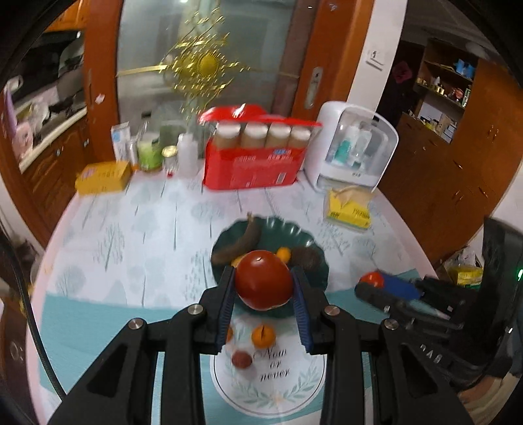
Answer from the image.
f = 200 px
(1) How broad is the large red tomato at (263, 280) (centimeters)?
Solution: approx. 3.1 centimeters
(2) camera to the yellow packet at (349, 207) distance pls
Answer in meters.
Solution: approx. 0.503 meters
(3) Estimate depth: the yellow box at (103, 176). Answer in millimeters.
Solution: approx. 441 millimeters
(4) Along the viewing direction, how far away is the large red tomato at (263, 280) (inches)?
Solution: approx. 3.9 inches
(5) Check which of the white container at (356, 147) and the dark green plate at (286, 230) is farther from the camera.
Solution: the white container
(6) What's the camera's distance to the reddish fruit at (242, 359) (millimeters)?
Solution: approx. 250 millimeters
